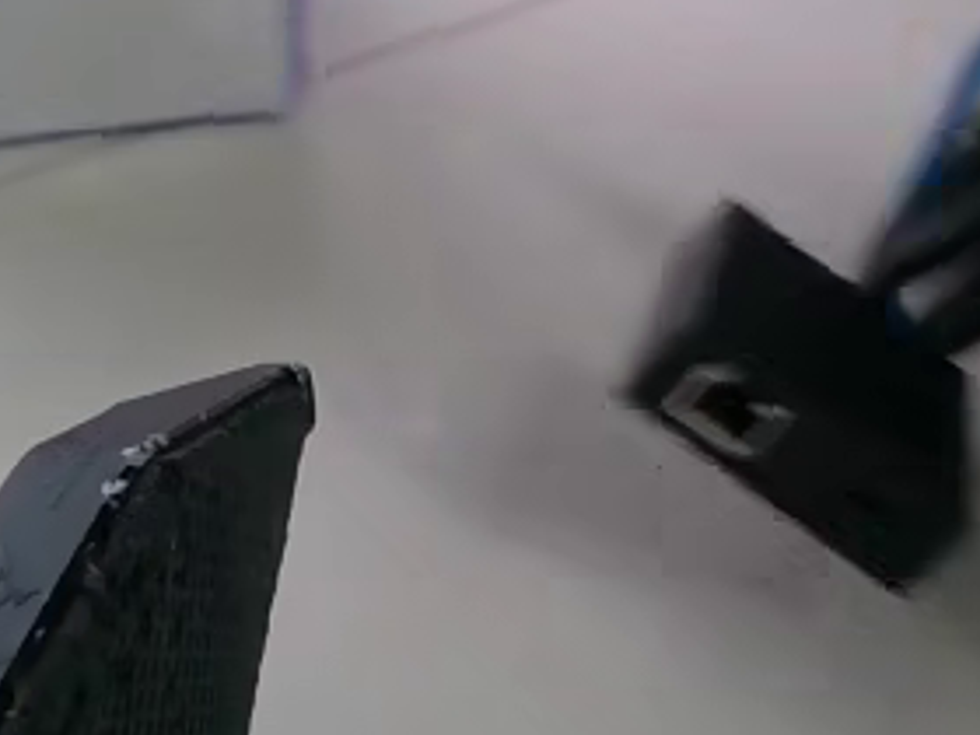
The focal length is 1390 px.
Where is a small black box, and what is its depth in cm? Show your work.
Location: (782, 369)
Opposite edges: (671, 289), (964, 504)
Span in the image = sqrt((964 - 671)^2 + (504 - 289)^2) = 363 px
True span: about 5.9 cm
Distance from the camera = focal length * true span / span in the image = 1390 * 5.9 / 363 = 22.6 cm
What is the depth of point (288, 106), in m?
0.300
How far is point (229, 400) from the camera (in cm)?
8.7
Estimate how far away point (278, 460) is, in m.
0.096
